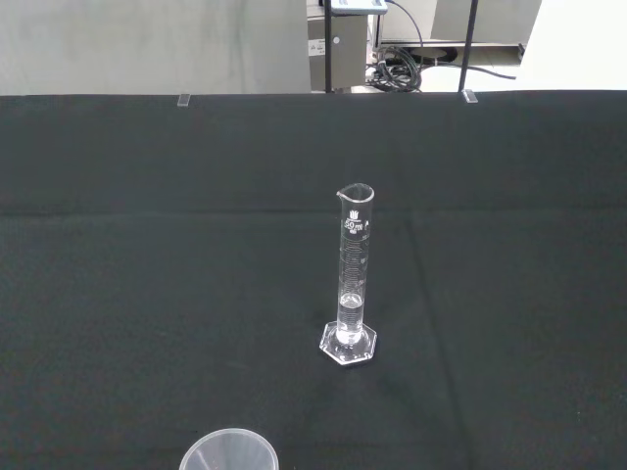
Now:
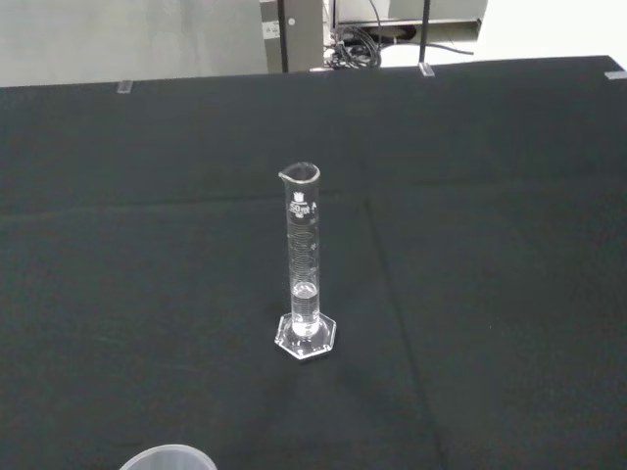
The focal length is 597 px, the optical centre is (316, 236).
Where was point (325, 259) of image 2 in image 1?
[371, 273]
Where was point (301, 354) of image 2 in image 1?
[343, 360]
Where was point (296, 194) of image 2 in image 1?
[352, 212]
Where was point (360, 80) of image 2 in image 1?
[404, 104]
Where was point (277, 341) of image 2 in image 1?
[322, 346]
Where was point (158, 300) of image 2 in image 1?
[212, 301]
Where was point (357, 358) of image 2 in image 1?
[395, 367]
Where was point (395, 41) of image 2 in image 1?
[436, 62]
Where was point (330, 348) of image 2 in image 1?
[370, 356]
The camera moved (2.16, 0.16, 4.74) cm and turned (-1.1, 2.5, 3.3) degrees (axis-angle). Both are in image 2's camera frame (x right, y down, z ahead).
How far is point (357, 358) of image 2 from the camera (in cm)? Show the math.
Same point in image 1: (395, 367)
Lens distortion: small
With the camera's turn undone = (395, 367) rotated by (1.1, -2.5, -3.3) degrees = (375, 350)
Parallax in x = 375 - 357 = 18 px
Pixels from centre = 375 - 316 = 59 px
Depth = (focal length * move right - pixels from centre * move ahead) / parallax = (597 * 2.16 - 59 * 4.74) / 18 = (1289.52 - 279.66) / 18 = 1009.86 / 18 = 56.1 cm
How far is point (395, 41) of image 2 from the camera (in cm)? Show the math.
Same point in image 1: (436, 62)
Lens distortion: small
With the camera's turn undone = (436, 62) rotated by (1.1, -2.5, -3.3) degrees = (399, 45)
Parallax in x = 399 - 395 = 4 px, too small to triangulate
Depth ~ 284.5 cm
